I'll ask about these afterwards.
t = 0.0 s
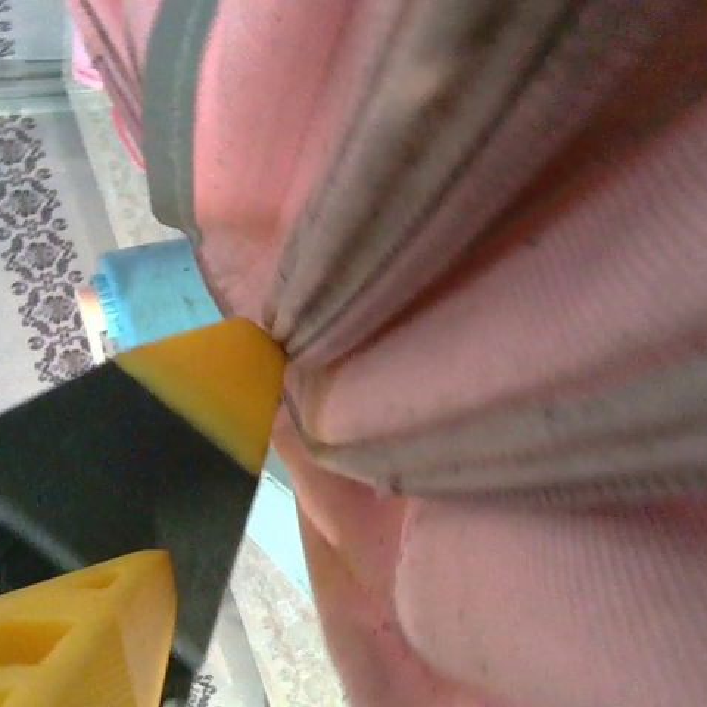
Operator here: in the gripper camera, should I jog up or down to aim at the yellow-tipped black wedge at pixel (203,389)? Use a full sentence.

For the jaws to point directly at the yellow-tipped black wedge at pixel (203,389), the camera frame direction is up.

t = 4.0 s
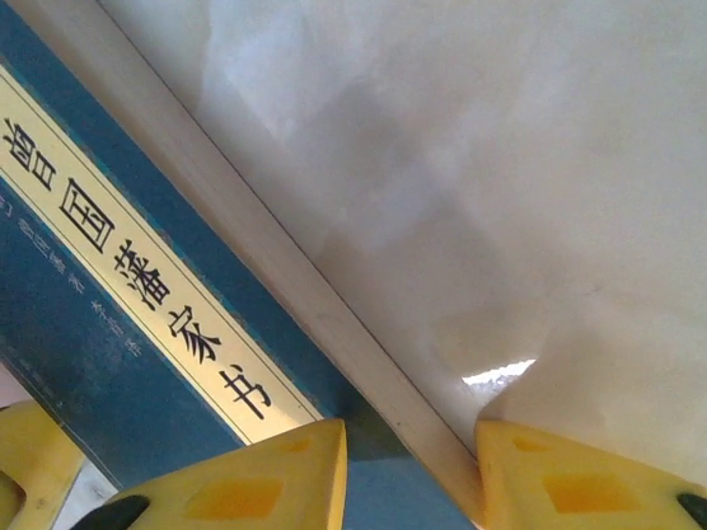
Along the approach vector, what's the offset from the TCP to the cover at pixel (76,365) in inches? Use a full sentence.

The cover at pixel (76,365) lies ahead of the gripper tips, along the gripper axis, by 1.4 in.

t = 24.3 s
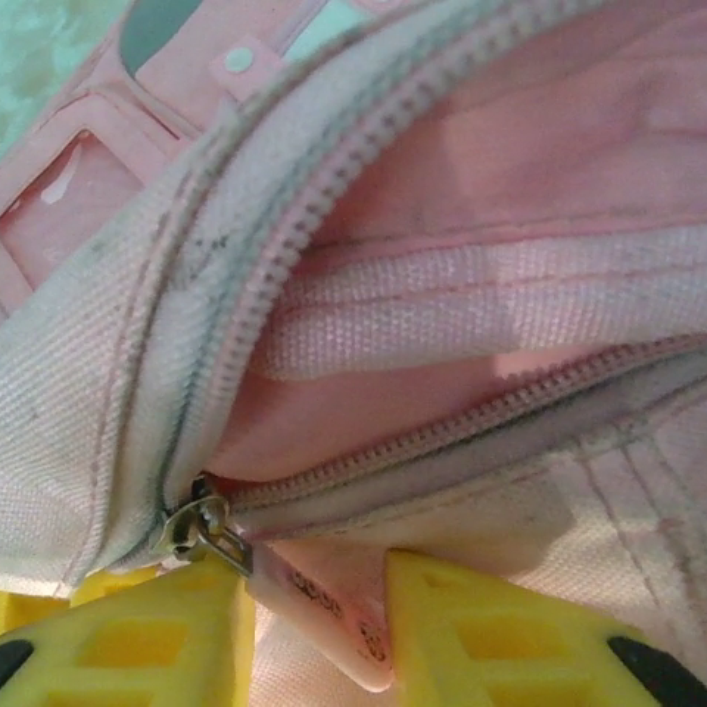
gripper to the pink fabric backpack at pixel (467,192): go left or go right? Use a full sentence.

To grasp the pink fabric backpack at pixel (467,192), the jaws have to slide right.

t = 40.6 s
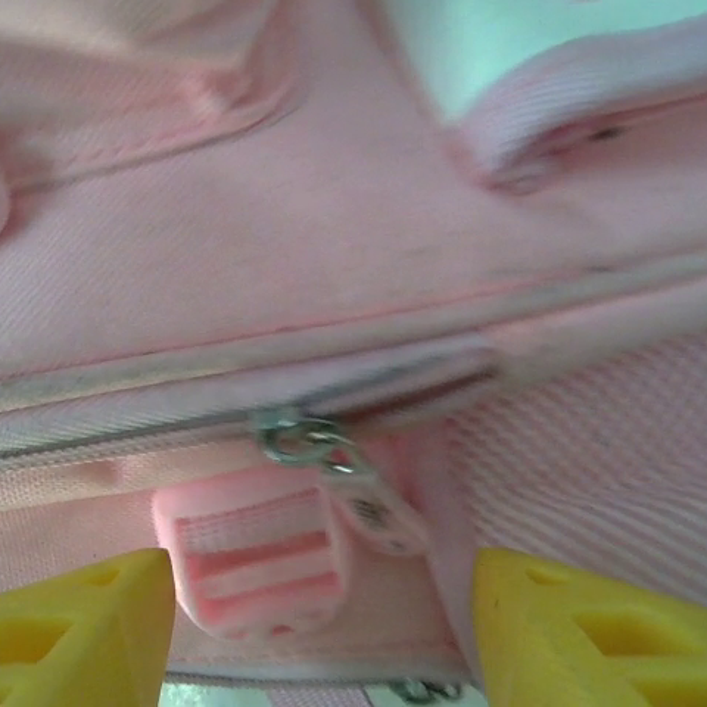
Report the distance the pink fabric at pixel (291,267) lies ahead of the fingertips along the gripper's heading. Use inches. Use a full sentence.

The approach depth from the fingertips to the pink fabric at pixel (291,267) is about 1.5 in.

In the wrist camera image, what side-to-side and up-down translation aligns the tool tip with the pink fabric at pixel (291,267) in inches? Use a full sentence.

Pointing the fingers straight at the pink fabric at pixel (291,267) calls for a shift of 0.3 in to the left and 1.6 in up.

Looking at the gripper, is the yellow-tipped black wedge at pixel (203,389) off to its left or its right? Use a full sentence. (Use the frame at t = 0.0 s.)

Horizontally, the yellow-tipped black wedge at pixel (203,389) is offset from the gripper to the left.

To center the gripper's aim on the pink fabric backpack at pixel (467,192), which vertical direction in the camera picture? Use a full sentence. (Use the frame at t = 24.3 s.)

For pointing at the pink fabric backpack at pixel (467,192), the required shift in the wrist image is up.

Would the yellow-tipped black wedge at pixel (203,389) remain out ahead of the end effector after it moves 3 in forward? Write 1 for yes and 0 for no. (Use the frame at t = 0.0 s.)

0

